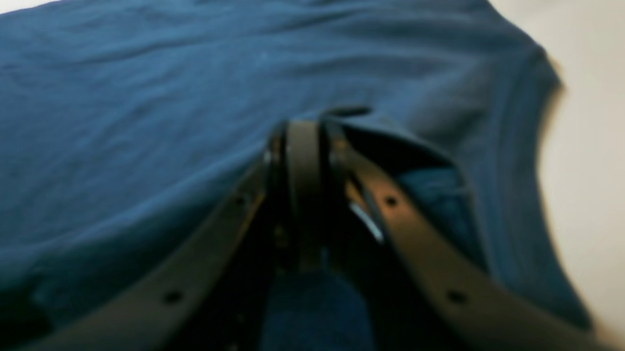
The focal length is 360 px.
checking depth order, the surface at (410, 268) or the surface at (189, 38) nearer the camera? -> The surface at (410, 268).
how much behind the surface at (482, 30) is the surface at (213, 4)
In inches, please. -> 3.0 inches.
